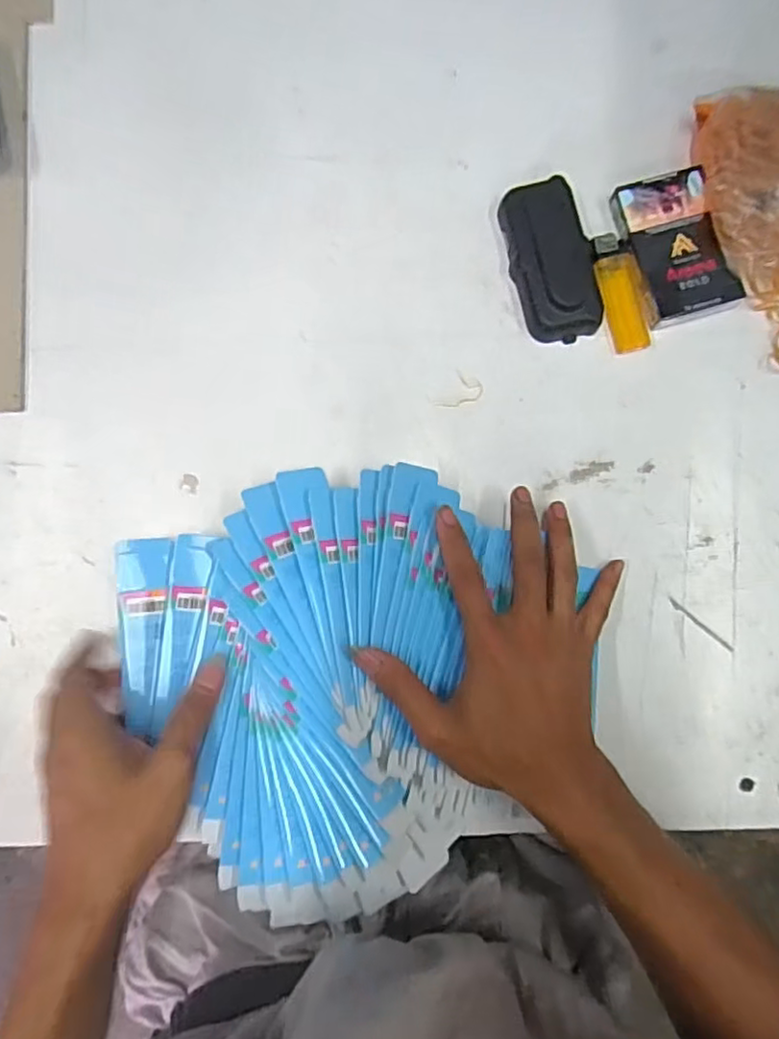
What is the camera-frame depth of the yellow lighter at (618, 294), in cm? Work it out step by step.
Edges: (609, 234), (634, 352)
Actual size across the view ~ 8.3 cm
Apparent size = sqrt((634 - 609)**2 + (352 - 234)**2) = 121 px
Focal length ~ 640 px
Depth = focal length * actual size / apparent size = 640 * 8.3 / 121 = 43.9 cm
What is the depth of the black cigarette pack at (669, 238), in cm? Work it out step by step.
Edges: (650, 178), (700, 315)
Actual size across the view ~ 9.9 cm
Apparent size = sqrt((700 - 650)**2 + (315 - 178)**2) = 146 px
Depth = focal length * actual size / apparent size = 640 * 9.9 / 146 = 43.4 cm
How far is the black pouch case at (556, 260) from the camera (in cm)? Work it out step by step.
Edges: (524, 184), (572, 343)
Actual size across the view ~ 11.3 cm
Apparent size = sqrt((572 - 524)**2 + (343 - 184)**2) = 166 px
Depth = focal length * actual size / apparent size = 640 * 11.3 / 166 = 43.6 cm
